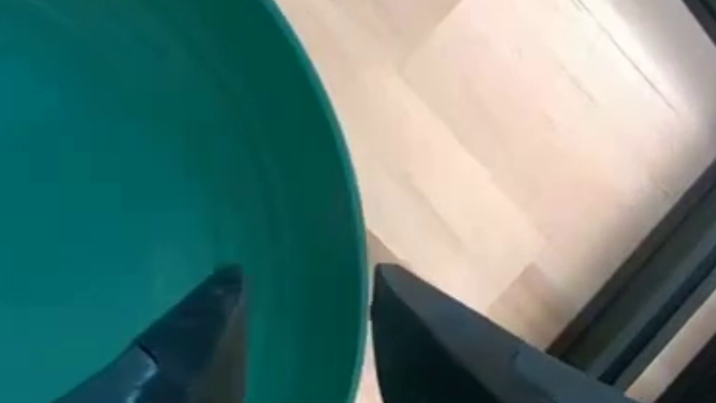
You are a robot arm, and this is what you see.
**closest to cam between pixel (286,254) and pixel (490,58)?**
pixel (286,254)

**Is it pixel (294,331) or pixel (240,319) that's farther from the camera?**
pixel (294,331)

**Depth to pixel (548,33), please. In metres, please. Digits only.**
0.228

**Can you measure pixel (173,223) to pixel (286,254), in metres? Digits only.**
0.035

